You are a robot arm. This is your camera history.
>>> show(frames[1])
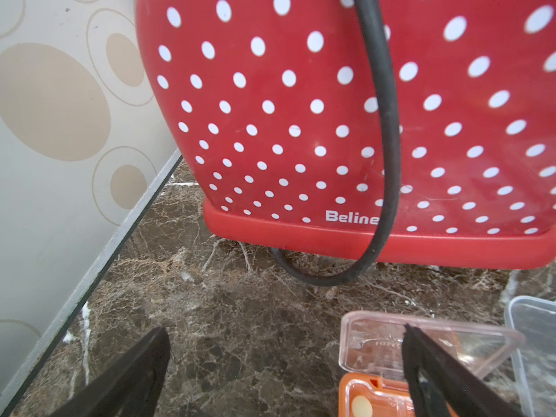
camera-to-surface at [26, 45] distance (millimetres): 217
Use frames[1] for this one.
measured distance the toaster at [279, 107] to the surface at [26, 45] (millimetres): 268
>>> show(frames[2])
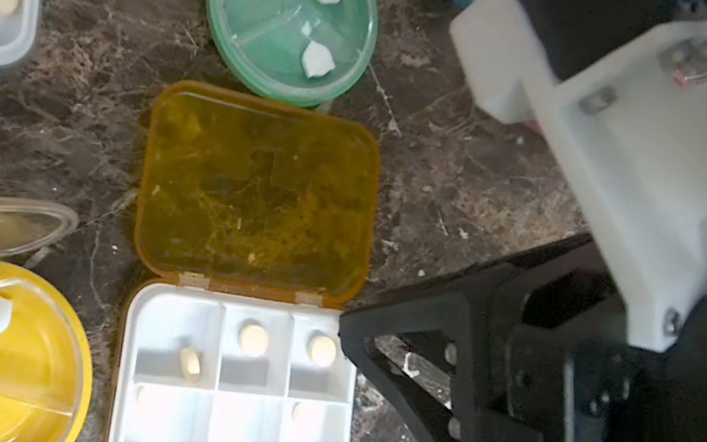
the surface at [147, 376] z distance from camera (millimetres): 203
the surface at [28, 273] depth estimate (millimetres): 175
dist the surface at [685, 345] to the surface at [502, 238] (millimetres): 154
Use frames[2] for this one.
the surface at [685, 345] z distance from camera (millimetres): 150
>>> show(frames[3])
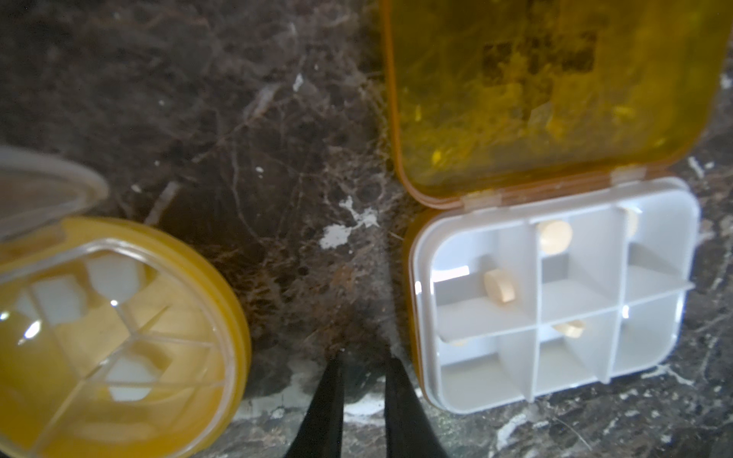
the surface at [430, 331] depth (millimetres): 76
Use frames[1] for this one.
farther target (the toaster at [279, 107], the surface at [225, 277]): surface at [225, 277]
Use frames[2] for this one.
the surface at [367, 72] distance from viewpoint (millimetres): 270
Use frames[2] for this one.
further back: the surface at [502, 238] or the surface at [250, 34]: surface at [502, 238]
